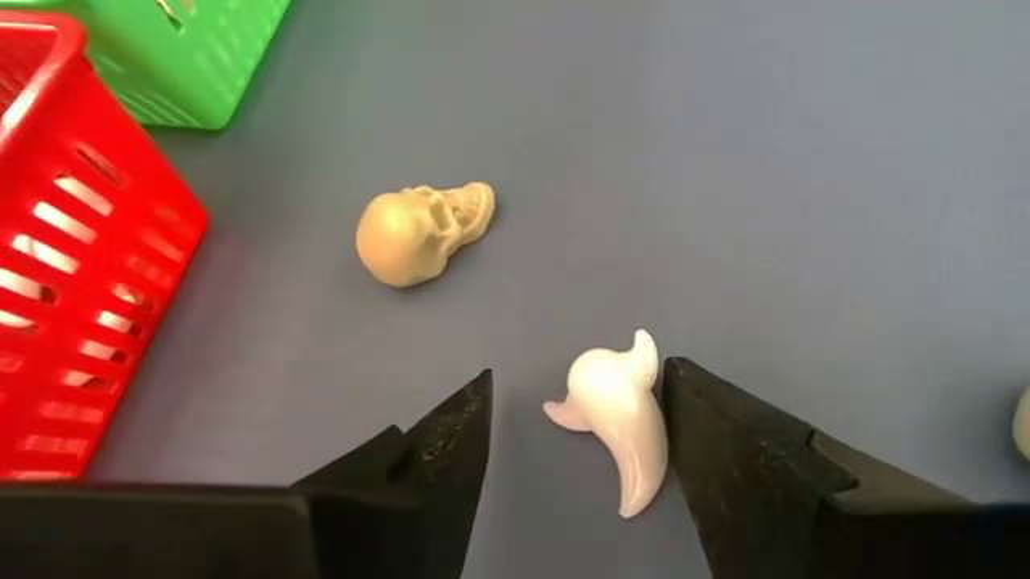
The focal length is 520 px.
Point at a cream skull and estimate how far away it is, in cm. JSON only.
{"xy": [422, 234], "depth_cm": 11.9}
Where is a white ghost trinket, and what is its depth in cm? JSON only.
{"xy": [620, 433], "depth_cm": 10.2}
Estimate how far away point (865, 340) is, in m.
0.114
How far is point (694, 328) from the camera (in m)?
0.121
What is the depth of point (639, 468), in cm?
10.1
